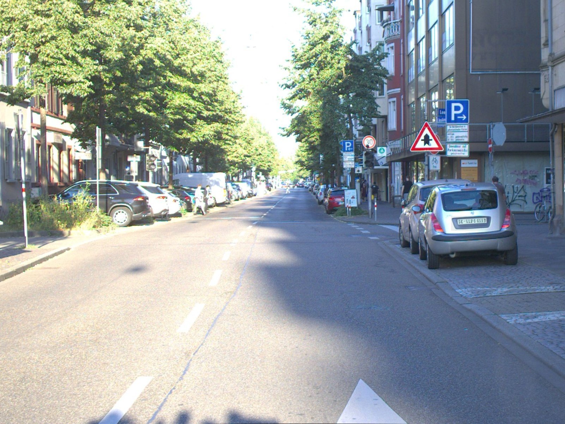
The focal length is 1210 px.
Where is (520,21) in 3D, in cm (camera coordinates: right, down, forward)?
(1015, -809, 5146)

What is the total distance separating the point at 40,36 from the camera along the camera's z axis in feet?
126

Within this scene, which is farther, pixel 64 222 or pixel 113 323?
pixel 64 222

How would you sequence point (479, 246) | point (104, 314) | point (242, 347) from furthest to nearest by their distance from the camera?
1. point (479, 246)
2. point (104, 314)
3. point (242, 347)

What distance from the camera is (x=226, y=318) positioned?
46.9 ft

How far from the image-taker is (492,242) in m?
21.6

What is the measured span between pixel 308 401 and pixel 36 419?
1.96m

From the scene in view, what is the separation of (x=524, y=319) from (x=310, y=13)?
166 feet

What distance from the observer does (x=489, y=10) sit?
169 ft

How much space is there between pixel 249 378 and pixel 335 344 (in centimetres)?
206

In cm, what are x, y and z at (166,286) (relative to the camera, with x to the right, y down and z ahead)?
(-178, 114, 1854)

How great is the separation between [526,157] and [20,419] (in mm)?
45427

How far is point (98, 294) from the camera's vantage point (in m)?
17.4

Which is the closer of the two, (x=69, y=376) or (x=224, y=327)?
(x=69, y=376)

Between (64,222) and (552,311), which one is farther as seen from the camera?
(64,222)

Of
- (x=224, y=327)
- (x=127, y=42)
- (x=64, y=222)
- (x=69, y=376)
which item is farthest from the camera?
(x=127, y=42)

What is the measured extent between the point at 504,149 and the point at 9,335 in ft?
132

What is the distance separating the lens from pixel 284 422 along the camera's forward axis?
7980mm

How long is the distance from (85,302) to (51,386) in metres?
6.83

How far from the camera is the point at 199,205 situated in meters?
70.0

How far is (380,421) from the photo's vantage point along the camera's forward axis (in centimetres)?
810

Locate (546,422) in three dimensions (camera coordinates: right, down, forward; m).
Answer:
(1.75, 1.39, 8.00)

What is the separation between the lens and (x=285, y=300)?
16.5 m
